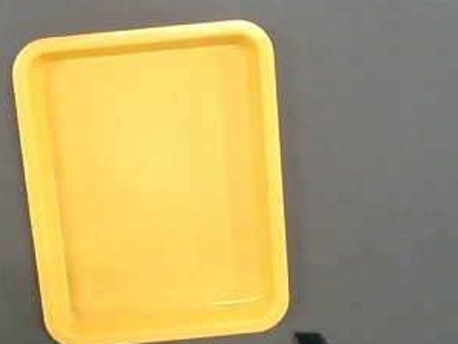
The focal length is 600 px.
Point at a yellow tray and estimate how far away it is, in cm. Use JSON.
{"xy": [151, 145], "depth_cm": 64.6}
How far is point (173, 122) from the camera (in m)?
0.642
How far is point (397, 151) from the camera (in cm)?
64.8
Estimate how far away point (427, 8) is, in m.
0.625
